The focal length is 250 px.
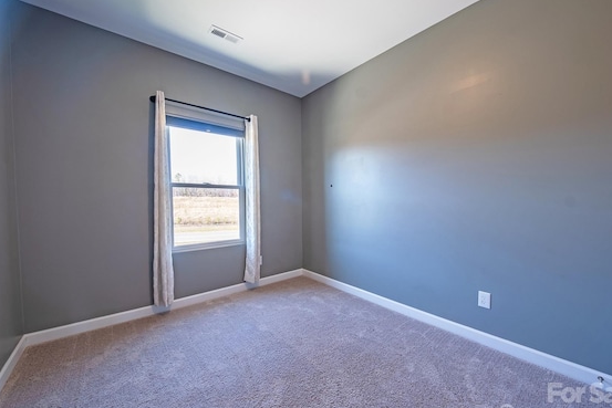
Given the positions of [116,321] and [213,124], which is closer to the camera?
[116,321]

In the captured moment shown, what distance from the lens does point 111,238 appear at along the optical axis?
2.25 m

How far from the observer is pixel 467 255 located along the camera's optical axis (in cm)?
200

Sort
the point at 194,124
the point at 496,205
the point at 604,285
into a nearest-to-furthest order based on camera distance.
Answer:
the point at 604,285 → the point at 496,205 → the point at 194,124

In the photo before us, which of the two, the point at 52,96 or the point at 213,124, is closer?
the point at 52,96

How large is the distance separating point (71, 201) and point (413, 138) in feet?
10.1

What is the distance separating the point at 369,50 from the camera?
2587mm

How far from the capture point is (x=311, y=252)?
3532 millimetres

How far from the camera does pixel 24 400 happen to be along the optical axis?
1.37 metres

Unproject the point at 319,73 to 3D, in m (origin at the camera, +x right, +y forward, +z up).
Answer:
(0.16, 3.03, 1.57)

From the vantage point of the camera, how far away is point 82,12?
6.80 feet

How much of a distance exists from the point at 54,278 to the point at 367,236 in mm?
2880

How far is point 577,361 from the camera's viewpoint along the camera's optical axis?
1509 millimetres

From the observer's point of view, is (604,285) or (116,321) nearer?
(604,285)

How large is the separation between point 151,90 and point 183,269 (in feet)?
6.07

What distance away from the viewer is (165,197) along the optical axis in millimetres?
2424

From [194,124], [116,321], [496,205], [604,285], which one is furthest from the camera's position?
[194,124]

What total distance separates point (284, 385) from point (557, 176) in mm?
2198

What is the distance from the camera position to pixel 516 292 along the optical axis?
1750 mm

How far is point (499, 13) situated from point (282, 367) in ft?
9.75

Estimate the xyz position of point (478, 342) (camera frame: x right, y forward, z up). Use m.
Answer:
(1.37, 1.90, -1.10)

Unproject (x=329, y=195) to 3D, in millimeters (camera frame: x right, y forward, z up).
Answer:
(310, 3265, 111)

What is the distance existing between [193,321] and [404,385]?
1.88m
